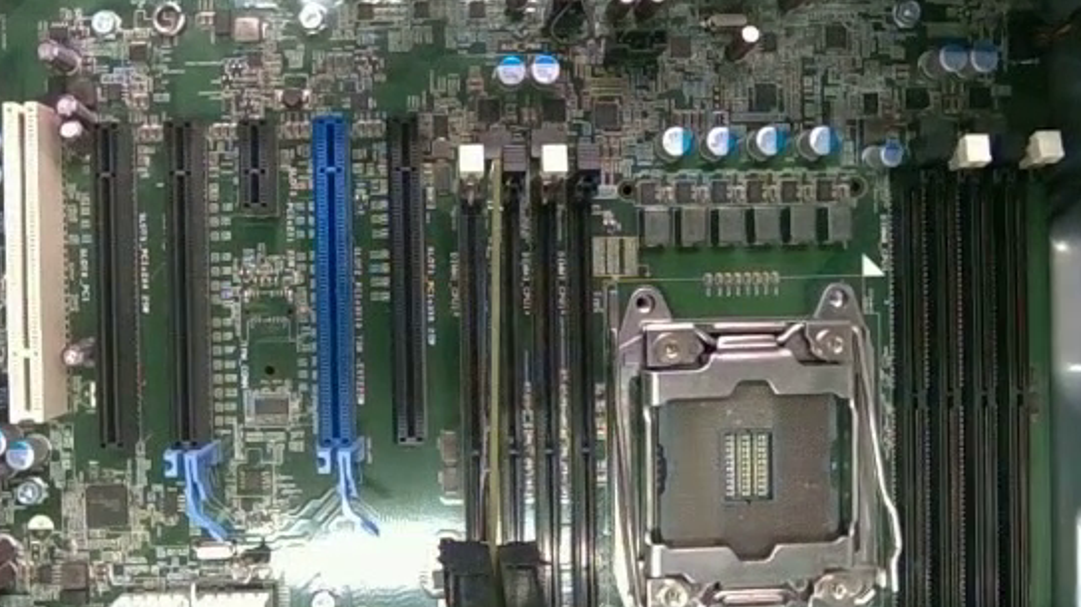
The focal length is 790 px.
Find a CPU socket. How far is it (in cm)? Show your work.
Position in the image: (749, 494)
Edges: (609, 467), (882, 459)
Span in pixels = sqrt((882 - 609)^2 + (467 - 459)^2) = 273 px
Real span: about 7.8 cm
Depth = focal length * real span / span in pixels = 790 * 7.8 / 273 = 22.6 cm
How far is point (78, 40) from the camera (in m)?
0.223
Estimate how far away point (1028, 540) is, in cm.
22.6
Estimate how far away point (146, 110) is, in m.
0.223
